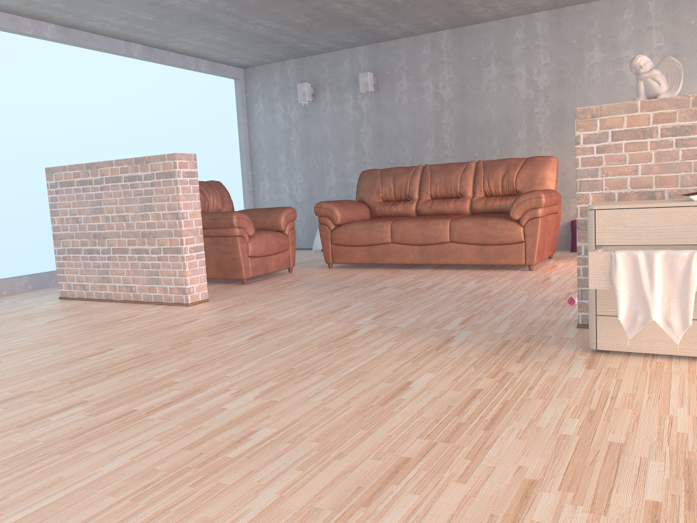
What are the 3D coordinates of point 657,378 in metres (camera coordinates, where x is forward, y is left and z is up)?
(2.15, -1.10, -0.42)

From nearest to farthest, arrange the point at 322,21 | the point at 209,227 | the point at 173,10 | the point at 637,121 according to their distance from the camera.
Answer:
the point at 637,121, the point at 209,227, the point at 173,10, the point at 322,21

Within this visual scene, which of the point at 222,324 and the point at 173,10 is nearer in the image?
the point at 222,324

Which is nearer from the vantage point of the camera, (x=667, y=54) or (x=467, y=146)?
(x=667, y=54)

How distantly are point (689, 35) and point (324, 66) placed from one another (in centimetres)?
400

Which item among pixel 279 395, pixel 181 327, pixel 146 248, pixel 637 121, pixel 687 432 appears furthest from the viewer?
pixel 146 248

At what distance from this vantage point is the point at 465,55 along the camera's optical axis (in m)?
6.70

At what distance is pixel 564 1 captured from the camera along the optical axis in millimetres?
5936

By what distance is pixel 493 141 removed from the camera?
667 centimetres

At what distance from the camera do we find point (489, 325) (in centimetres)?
311

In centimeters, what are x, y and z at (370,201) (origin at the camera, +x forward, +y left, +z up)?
(631, -23, 63)

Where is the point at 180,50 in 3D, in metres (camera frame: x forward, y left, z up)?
(7.00, 1.95, 2.44)

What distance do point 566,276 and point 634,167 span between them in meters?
1.93

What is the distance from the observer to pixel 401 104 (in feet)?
23.4

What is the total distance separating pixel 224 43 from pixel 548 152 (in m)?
3.78

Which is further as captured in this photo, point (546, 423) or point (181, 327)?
point (181, 327)

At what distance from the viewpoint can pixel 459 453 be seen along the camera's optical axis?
164 cm

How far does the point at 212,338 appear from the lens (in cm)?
320

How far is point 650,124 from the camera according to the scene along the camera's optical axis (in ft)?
8.85

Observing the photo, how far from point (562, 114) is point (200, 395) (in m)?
5.31

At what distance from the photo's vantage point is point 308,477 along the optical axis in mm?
1557

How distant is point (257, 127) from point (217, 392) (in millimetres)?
6383

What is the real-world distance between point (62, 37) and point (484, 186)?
4.30 meters
